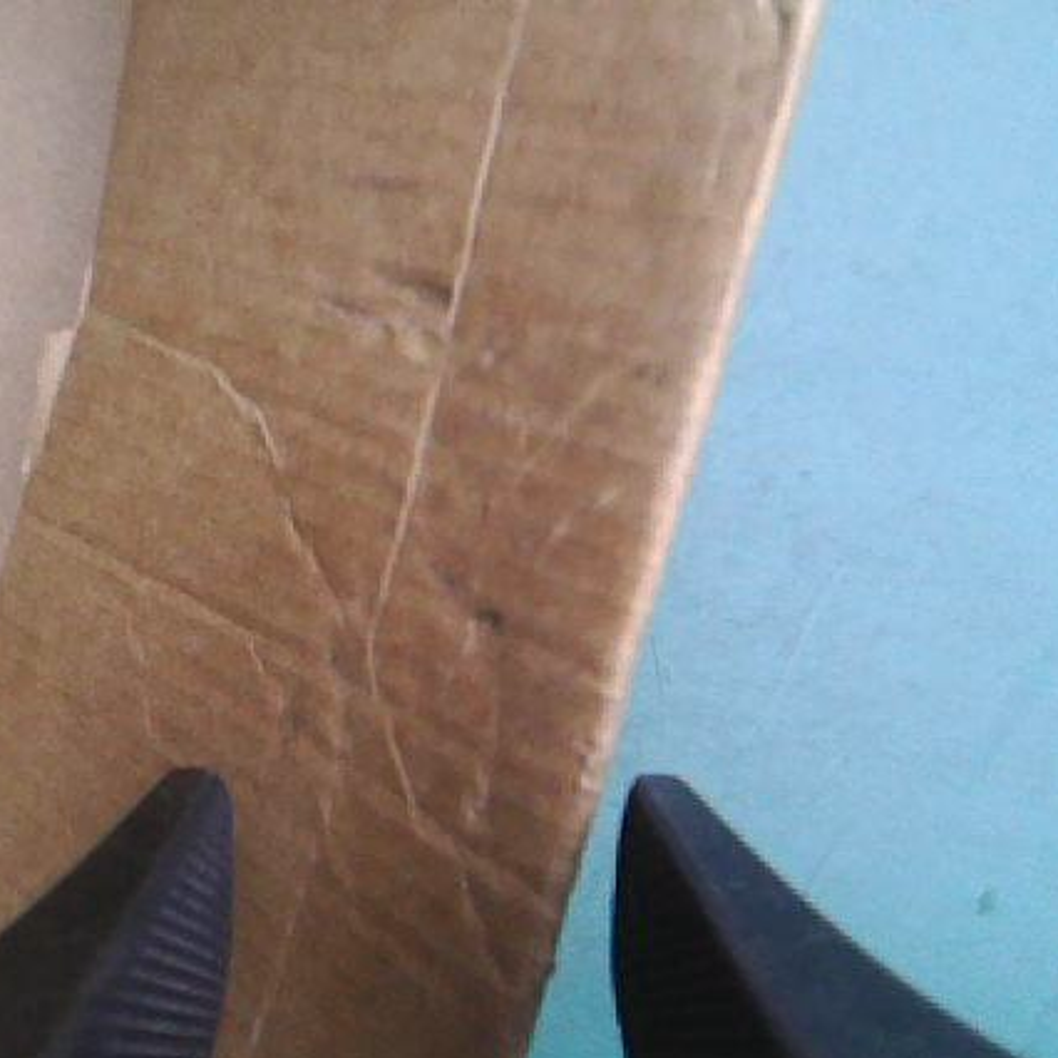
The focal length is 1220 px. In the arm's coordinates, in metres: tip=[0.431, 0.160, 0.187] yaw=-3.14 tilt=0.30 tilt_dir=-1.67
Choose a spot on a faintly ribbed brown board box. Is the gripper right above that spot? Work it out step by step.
Faintly ribbed brown board box: pixel (368, 373)
Going straight down, the gripper lands at: (423, 845)
Gap right in the picture: about -0.007 m
Gap up in the picture: about 0.049 m
Picture right, in the arm's axes = (cos(yaw), sin(yaw)) = (cos(-3.14), sin(-3.14)) = (-1.000, -0.002)
Picture up, in the arm's axes = (-sin(yaw), cos(yaw)) = (0.002, -1.000)
Move = gap right * picture right + gap up * picture up = -0.007 * (-1.000, -0.002) + 0.049 * (0.002, -1.000) = (0.007, -0.049) m
New position = tip + move = (0.431, 0.160) + (0.007, -0.049) = (0.438, 0.111) m
Distance to move = sqrt(0.007^2 + (-0.049)^2) = 0.049 m
Lined up (within 0.02 m)? 0.049 >= 0.02, so no
